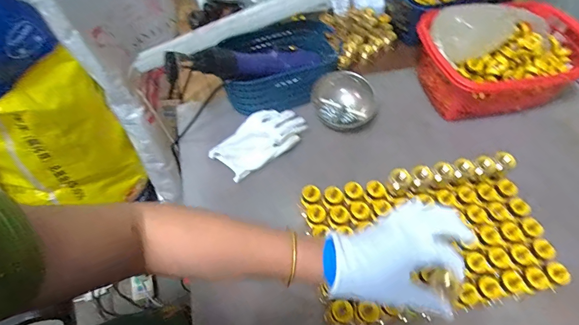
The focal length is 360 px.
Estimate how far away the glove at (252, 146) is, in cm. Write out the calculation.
Edges: (233, 180), (304, 118)
Real size ≈ 16.3 cm
Size in the image = sqrt((304 - 233)^2 + (180 - 118)^2) = 94 px
Depth = focal length * real size / size in the image = 360 * 16.3 / 94 = 62.4 cm
